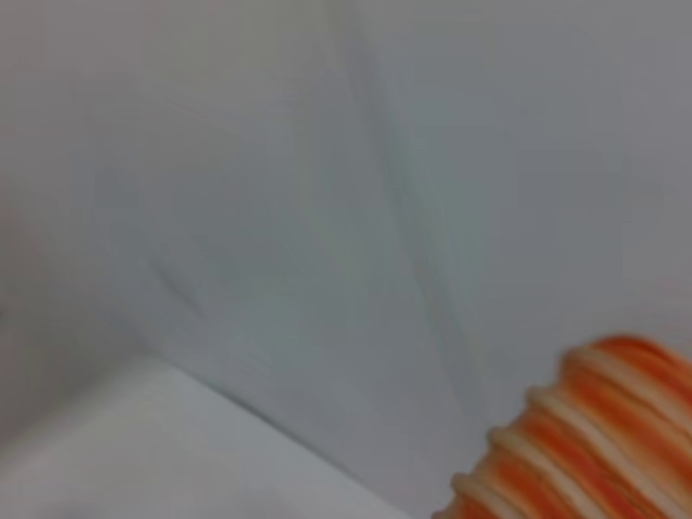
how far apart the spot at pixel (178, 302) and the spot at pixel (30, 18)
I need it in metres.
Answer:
~0.266 metres
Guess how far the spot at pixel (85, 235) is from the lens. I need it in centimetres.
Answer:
~69.5 centimetres
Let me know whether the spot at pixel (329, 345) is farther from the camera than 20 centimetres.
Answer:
yes
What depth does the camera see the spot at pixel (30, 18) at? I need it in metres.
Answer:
~0.507 metres
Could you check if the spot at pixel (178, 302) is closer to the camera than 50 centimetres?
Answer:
no
